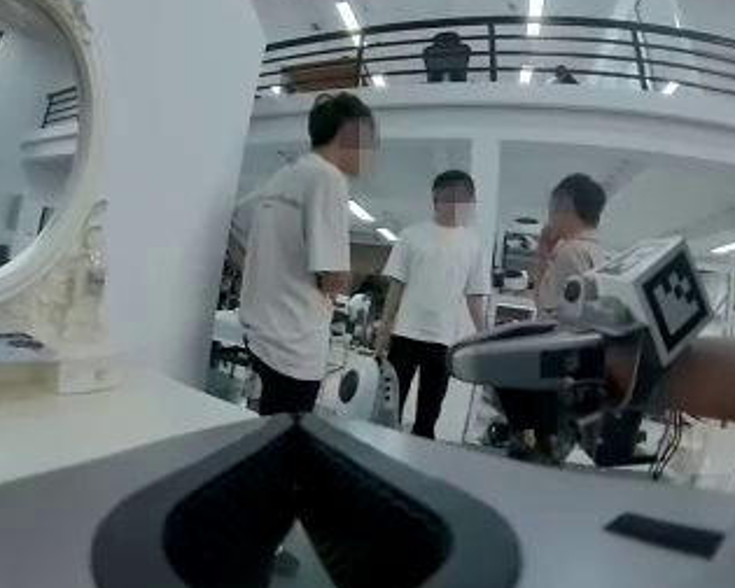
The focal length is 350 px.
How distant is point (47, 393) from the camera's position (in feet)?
1.698

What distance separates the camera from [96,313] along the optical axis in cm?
62.3

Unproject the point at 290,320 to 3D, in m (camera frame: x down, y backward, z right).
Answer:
(0.085, -1.057, -0.231)

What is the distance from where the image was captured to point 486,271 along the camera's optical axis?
1.896 m

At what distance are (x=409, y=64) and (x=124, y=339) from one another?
11.968 feet

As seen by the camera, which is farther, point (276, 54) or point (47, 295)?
point (276, 54)

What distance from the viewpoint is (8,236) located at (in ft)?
1.558

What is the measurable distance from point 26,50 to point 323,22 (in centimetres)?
546.0

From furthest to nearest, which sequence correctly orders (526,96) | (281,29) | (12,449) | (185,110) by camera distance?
(281,29) → (526,96) → (185,110) → (12,449)

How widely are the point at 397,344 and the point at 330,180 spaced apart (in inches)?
42.42

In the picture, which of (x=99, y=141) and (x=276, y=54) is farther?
(x=276, y=54)

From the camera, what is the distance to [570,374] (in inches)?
9.14

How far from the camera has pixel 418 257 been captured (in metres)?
1.850

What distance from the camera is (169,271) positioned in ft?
3.120

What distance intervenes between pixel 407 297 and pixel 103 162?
4.998 feet

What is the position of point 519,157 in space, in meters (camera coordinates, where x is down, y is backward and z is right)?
(-1.142, -2.886, 1.352)

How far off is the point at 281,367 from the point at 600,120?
3131mm

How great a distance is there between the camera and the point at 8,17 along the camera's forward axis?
1.075 ft

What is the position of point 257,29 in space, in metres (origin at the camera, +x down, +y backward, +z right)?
(-1.059, -1.119, -0.404)

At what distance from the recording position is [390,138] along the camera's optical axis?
293.8cm

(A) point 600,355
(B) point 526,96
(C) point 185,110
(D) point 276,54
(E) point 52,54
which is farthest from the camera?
(D) point 276,54

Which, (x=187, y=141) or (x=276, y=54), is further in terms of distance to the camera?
(x=276, y=54)

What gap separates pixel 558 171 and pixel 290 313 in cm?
305.7
